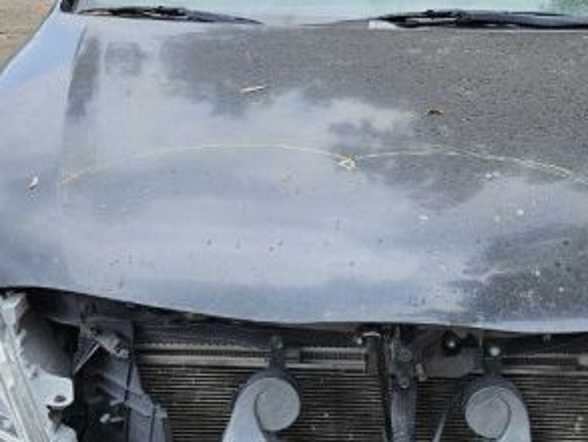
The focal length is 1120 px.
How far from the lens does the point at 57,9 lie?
9.35ft

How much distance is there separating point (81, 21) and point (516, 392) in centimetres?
146

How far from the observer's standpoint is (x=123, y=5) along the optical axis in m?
2.83

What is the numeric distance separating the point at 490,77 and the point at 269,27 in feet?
1.92

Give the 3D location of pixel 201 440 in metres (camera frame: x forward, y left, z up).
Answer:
(1.97, 0.16, -0.38)

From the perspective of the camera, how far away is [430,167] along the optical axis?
6.56 feet

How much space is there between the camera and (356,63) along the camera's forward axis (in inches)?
95.4

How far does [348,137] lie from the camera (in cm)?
210

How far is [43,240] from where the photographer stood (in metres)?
1.89

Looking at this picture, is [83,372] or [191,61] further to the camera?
[191,61]

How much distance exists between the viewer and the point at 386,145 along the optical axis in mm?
2064

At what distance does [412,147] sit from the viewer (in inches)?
81.1

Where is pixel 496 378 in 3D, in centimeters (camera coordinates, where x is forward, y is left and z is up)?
(187, -34, -26)

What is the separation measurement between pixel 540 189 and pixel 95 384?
840mm

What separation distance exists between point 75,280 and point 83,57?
0.83 metres

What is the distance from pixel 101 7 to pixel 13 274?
3.78 ft

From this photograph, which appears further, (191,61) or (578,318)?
(191,61)

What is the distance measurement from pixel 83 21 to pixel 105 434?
117 centimetres

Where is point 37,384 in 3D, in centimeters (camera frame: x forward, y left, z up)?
(187, 42, -26)

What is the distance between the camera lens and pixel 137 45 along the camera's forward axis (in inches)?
101

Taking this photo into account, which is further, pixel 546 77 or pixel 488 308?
pixel 546 77
